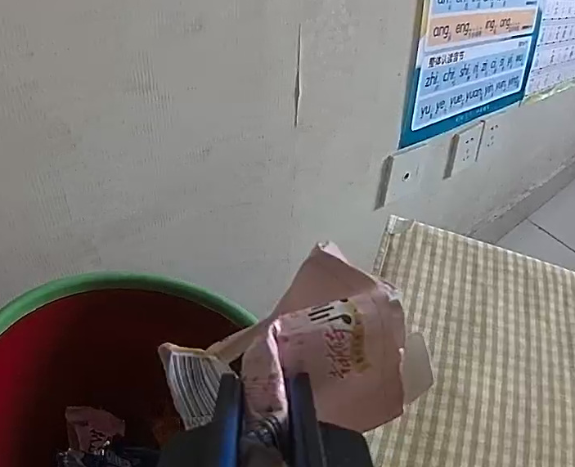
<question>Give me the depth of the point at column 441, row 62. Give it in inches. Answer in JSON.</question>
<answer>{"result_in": 26.3}</answer>
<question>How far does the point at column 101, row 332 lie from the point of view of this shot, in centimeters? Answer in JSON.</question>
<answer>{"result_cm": 38.3}</answer>
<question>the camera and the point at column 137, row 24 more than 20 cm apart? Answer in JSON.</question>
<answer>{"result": true}</answer>
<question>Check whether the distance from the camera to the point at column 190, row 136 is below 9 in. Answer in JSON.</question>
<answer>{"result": false}</answer>
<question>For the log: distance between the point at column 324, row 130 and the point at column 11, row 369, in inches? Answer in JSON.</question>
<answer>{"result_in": 16.7}</answer>
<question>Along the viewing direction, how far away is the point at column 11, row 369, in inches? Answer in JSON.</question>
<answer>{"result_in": 13.1}</answer>
